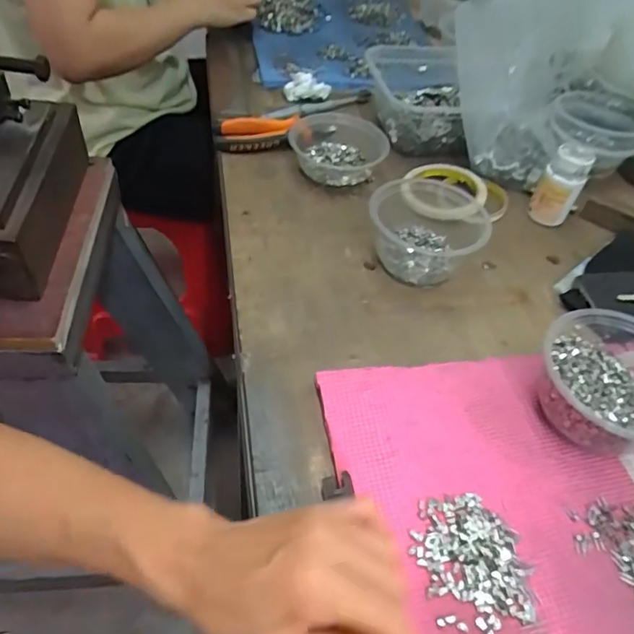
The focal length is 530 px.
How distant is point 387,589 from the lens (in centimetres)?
24.6

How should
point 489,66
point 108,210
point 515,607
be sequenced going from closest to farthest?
point 515,607 → point 489,66 → point 108,210

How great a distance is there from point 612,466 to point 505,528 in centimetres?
10.7

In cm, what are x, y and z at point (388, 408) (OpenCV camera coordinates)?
(5.5, 7.0, 40.7)

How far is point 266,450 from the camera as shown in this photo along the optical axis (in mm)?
386

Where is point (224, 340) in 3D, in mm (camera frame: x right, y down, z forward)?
(-218, 56, 1254)

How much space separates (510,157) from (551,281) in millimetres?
168

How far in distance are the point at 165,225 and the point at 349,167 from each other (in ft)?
1.841

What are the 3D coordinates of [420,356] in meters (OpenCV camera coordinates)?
(0.090, 0.034, 0.460)

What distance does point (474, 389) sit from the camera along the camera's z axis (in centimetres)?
42.2

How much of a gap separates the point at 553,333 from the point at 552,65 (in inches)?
15.91

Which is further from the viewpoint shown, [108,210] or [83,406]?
[108,210]

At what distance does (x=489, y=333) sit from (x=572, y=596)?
0.730 ft

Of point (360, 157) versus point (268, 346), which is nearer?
point (268, 346)

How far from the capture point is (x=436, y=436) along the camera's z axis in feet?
1.294

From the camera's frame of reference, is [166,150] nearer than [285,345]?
No

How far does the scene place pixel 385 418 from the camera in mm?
400

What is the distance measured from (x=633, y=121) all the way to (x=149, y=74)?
688 millimetres

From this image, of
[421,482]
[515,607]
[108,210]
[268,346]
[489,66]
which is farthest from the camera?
[108,210]

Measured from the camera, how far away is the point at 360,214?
0.562m

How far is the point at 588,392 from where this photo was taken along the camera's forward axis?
0.373 m

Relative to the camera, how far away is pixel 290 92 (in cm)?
71.0

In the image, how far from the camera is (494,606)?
0.319 metres
